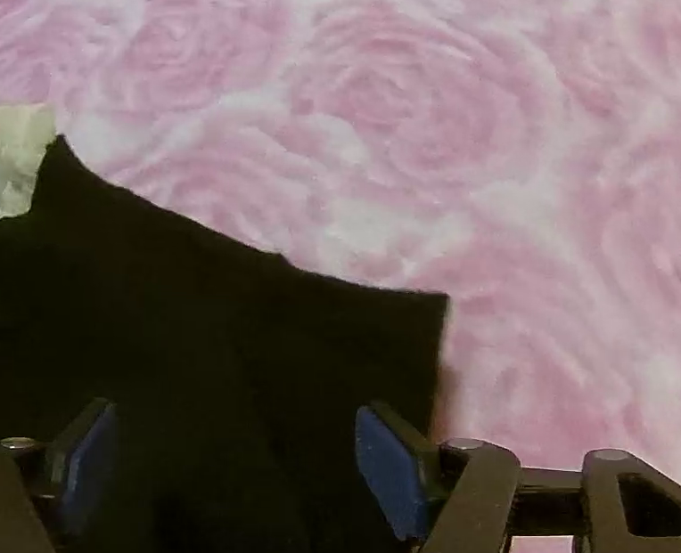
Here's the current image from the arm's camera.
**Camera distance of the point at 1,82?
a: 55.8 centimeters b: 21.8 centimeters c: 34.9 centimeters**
c

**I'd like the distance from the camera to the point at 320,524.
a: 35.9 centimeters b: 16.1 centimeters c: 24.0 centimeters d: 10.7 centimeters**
b

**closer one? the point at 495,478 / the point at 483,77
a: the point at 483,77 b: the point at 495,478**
b

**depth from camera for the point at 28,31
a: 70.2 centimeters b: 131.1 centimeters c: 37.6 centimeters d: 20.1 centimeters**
c

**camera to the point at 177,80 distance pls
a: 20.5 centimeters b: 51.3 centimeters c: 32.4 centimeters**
c

